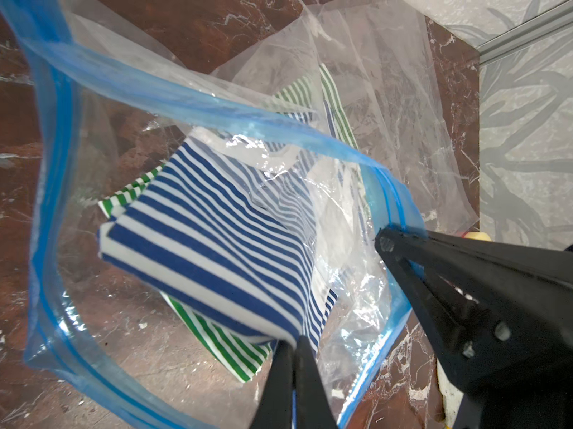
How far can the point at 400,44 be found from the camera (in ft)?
1.243

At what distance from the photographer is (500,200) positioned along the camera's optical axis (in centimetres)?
52.3

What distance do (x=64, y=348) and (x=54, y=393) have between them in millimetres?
32

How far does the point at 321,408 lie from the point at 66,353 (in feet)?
0.758

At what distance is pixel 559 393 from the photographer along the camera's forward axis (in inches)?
3.35

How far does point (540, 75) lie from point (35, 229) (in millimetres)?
796

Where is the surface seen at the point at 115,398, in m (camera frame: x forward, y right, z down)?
(0.208, -0.144, 0.146)

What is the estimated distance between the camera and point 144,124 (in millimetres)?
217

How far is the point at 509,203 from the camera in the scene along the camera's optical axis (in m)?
0.509

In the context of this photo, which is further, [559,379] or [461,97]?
[461,97]

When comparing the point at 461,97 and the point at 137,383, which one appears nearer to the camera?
the point at 137,383

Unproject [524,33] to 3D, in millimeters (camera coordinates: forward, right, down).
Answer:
(469, 478, -342)

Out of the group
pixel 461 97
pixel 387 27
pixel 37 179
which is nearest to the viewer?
pixel 37 179

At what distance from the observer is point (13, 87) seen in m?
0.180

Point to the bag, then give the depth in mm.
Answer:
[379, 111], 354 mm

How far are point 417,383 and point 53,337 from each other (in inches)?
19.30

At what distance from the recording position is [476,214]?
0.502m

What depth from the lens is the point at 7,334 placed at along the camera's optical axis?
0.587ft
